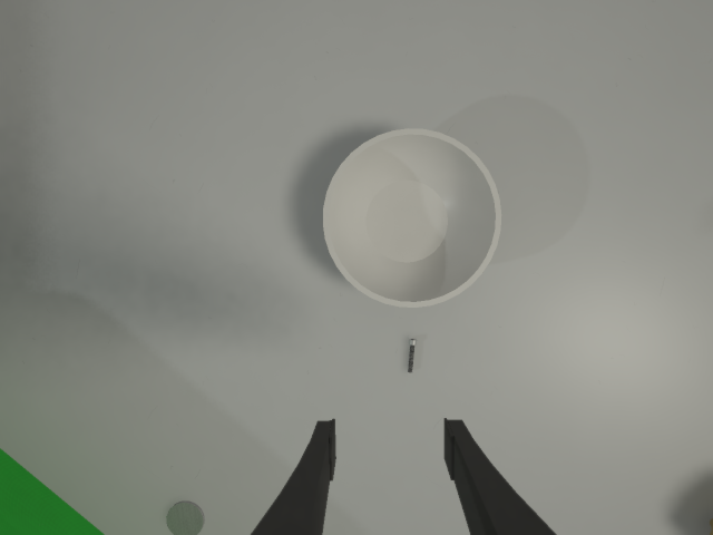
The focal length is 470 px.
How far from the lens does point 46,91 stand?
0.276 m

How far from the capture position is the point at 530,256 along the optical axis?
27.6 cm

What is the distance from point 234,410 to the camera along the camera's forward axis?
284mm

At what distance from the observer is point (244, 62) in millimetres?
273

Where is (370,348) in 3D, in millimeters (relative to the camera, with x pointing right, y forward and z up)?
(8, 281, -48)

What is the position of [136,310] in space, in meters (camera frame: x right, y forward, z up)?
(-0.132, 0.282, -0.026)

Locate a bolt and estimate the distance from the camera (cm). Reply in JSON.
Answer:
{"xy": [411, 354], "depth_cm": 27.7}

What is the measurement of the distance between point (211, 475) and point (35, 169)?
8.28 inches

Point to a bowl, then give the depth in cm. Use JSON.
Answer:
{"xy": [411, 217], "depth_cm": 27.2}

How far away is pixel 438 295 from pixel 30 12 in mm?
285

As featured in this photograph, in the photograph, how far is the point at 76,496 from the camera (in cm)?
28.9

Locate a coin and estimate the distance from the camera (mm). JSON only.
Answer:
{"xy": [185, 518], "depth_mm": 286}

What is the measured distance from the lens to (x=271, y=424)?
0.932 feet

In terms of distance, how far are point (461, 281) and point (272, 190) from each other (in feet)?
0.396

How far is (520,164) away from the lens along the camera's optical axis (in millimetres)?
273

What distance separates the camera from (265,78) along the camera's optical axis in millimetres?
273

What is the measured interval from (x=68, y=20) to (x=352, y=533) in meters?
0.347
